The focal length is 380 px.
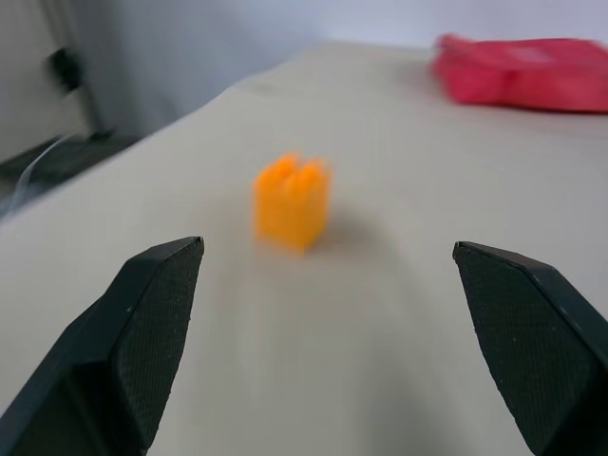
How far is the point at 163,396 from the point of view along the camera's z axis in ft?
0.237

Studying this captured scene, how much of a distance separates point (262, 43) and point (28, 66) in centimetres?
49.3

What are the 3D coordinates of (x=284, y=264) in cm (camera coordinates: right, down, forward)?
(-1.0, 1.7, 18.5)

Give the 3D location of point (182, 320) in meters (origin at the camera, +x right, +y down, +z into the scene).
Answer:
(-0.028, 0.021, 0.086)

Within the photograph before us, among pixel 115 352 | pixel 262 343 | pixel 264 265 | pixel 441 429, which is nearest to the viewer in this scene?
pixel 115 352

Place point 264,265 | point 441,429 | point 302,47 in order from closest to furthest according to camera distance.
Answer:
point 441,429
point 264,265
point 302,47

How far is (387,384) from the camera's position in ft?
0.414

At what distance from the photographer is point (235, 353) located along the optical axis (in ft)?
0.455

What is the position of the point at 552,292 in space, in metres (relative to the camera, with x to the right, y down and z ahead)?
(0.046, 0.012, 0.069)

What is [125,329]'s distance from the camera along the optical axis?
61 millimetres

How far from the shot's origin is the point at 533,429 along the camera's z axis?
0.223 ft

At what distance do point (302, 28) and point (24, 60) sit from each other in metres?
0.580

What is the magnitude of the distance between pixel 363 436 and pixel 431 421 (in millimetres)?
21

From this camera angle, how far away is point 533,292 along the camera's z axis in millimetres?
71

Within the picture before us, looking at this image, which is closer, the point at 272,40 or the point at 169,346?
the point at 169,346

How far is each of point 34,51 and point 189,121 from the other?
0.679 m

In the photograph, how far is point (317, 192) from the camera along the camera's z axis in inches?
7.71

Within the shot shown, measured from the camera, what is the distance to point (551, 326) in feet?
0.215

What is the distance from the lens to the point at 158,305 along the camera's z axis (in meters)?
0.072

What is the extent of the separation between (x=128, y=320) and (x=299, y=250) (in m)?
0.135

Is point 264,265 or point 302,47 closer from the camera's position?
point 264,265

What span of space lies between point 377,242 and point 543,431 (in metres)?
0.140

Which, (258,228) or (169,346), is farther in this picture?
(258,228)
